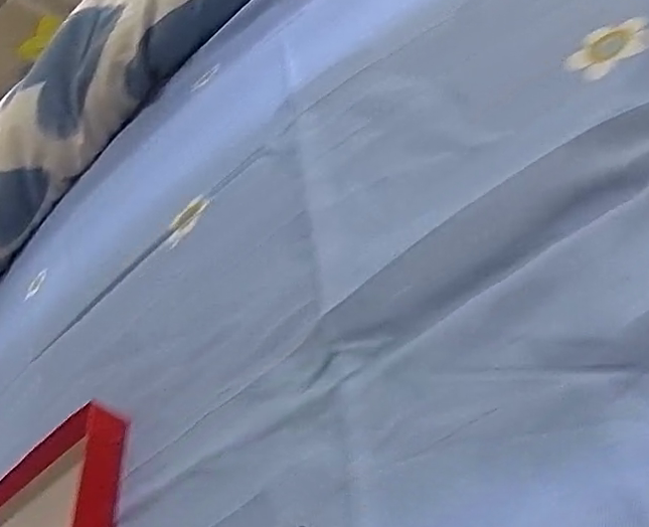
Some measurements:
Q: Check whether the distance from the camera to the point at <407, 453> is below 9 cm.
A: no
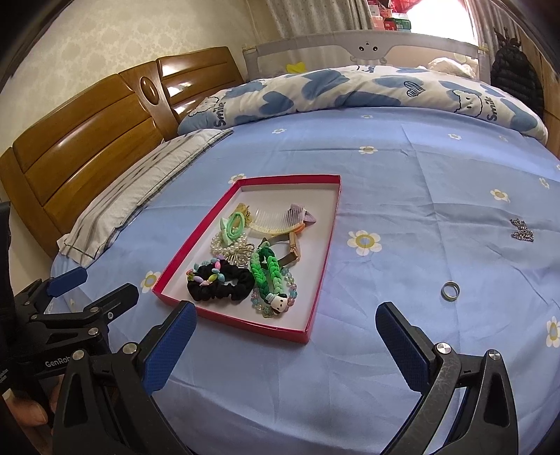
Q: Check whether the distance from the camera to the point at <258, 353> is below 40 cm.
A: yes
